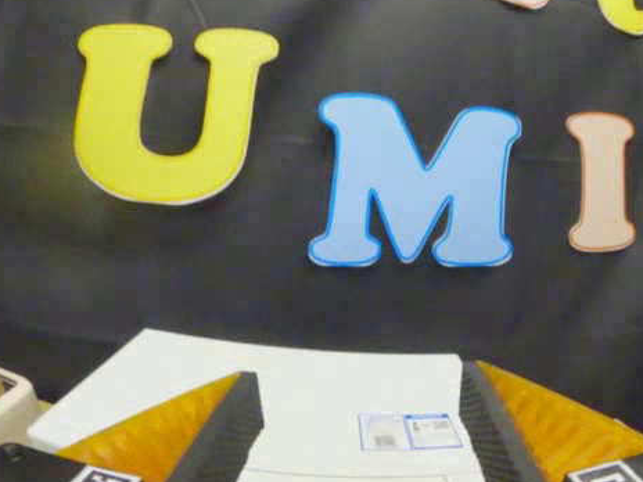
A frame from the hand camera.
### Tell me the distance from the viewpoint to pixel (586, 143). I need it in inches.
28.2

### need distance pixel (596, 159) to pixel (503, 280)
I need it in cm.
32.5

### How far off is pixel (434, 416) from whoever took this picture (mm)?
409

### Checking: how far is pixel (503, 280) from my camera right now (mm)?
729

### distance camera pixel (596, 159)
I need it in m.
0.718

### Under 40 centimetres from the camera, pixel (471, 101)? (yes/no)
no

